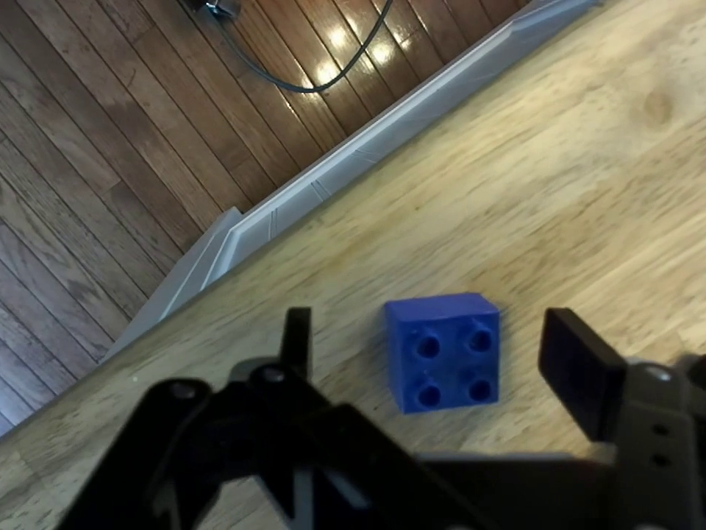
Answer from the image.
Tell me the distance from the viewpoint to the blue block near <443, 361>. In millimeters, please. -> Roughly 160 mm from the viewpoint.
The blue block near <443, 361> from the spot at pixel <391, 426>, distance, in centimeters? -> About 4.2 cm apart.
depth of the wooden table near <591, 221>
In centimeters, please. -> The camera is 18.3 cm from the wooden table near <591, 221>.
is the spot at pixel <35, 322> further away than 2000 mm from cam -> no
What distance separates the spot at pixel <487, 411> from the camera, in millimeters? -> Approximately 195 mm.
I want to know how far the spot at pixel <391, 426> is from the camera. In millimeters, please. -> About 189 mm from the camera.
